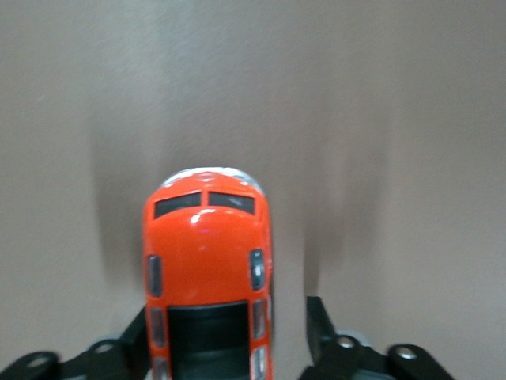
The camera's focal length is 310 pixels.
The left/right gap between the gripper fingers and the bus seen at 206,253 measures 0.007 meters left.
Aligning the fingers with the bus seen at 206,253, as seen in the wrist camera, takes a vertical move of 0.046 meters up.
